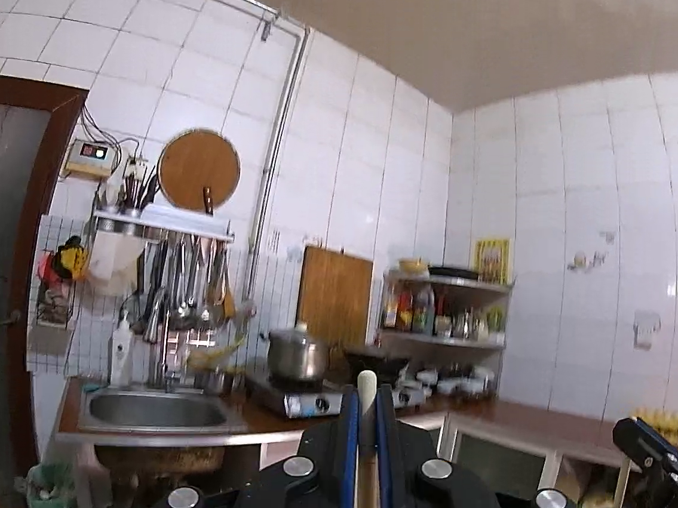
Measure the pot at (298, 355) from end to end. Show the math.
Physical span: about 23.6 cm
Opposite edges: (267, 360), (329, 347)
Span in pixels = sqrt((329 - 267)^2 + (360 - 347)^2) = 63 px
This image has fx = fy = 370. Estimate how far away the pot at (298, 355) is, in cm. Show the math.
Depth = focal length * physical span / span in pixels = 370 * 23.6 / 63 = 138.6 cm
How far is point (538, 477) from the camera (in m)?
1.23
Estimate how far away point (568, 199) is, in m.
1.80
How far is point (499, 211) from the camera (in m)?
2.15
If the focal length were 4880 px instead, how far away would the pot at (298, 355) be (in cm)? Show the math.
Depth = focal length * physical span / span in pixels = 4880 * 23.6 / 63 = 1828.1 cm
